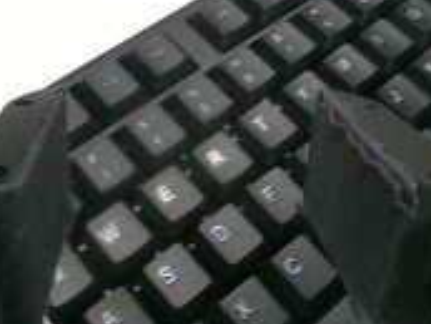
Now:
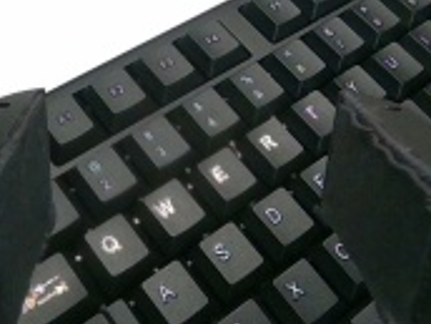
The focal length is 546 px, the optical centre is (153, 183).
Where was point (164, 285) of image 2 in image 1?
[108, 312]
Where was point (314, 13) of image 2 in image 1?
[263, 20]
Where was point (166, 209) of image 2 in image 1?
[111, 234]
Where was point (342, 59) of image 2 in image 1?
[291, 65]
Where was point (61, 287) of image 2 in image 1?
hidden
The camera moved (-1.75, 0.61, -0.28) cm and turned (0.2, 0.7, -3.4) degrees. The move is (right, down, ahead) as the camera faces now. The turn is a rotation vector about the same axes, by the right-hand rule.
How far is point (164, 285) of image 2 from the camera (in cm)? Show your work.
Same point in image 1: (108, 312)
Lens distortion: small
Corrected for the turn = (108, 312) rotated by (-0.2, -0.7, 3.4) degrees = (94, 311)
Parallax in x = 94 - 164 = -70 px
Pixels from centre = 94 - 153 = -59 px
Depth = (focal length × move right - pixels from centre × move ahead) / parallax = (546 × (-1.75) - (-59) × (-0.28)) / (-70) = (-955.5 - 16.52) / (-70) = -972.02 / (-70) = 13.9 cm
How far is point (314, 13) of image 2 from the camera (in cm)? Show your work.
Same point in image 1: (263, 20)
Lens distortion: small
Corrected for the turn = (263, 20) rotated by (-0.2, -0.7, 3.4) degrees = (265, 29)
Parallax in x = 265 - 314 = -49 px
Pixels from centre = 265 - 153 = 112 px
Depth = (focal length × move right - pixels from centre × move ahead) / parallax = (546 × (-1.75) - 112 × (-0.28)) / (-49) = (-955.5 - (-31.36)) / (-49) = -924.14 / (-49) = 18.9 cm
